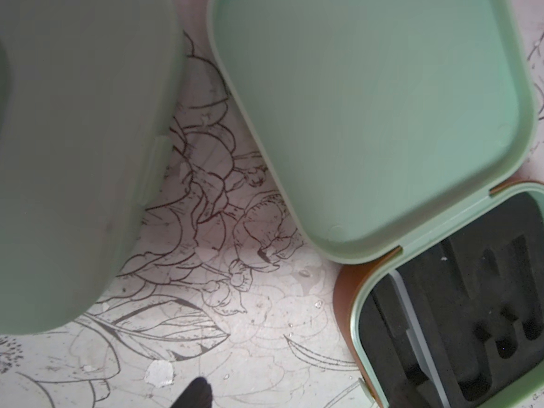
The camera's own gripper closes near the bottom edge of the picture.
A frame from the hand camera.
What is the forward (approach-axis) distance from the jaw tips to the mint-green case at column 366, row 42? Use millimetres. -> Approximately 71 mm.
Could you tell me the side and height adjustment to line the gripper up with the mint-green case at column 366, row 42? Use millimetres. -> That's 24 mm right and 91 mm up.
